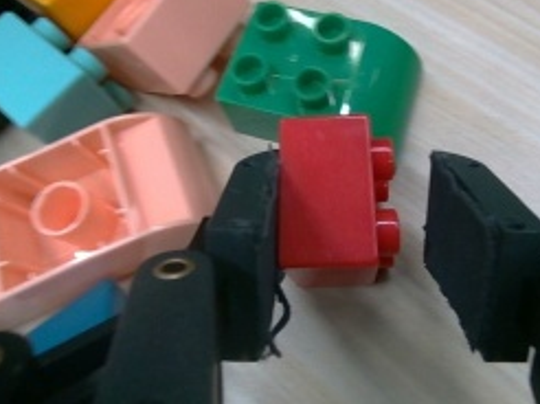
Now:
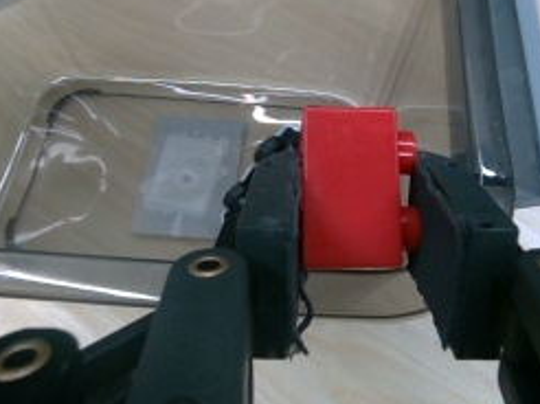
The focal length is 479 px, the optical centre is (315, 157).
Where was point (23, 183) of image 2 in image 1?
out of view
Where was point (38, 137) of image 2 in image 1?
out of view
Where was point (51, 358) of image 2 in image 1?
on the gripper
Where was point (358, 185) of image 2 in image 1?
moved
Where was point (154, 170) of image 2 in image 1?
out of view
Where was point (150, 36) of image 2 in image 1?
out of view
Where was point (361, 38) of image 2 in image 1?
out of view
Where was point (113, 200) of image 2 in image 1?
out of view
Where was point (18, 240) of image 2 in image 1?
out of view
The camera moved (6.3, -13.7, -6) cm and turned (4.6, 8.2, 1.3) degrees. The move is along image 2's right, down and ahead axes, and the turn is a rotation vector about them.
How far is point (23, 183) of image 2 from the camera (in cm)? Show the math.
Match in image 1: out of view, so can't triangulate
Estimated depth ≈ 25.4 cm
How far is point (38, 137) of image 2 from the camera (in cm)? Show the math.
Match in image 1: out of view, so can't triangulate
Estimated depth ≈ 26.7 cm
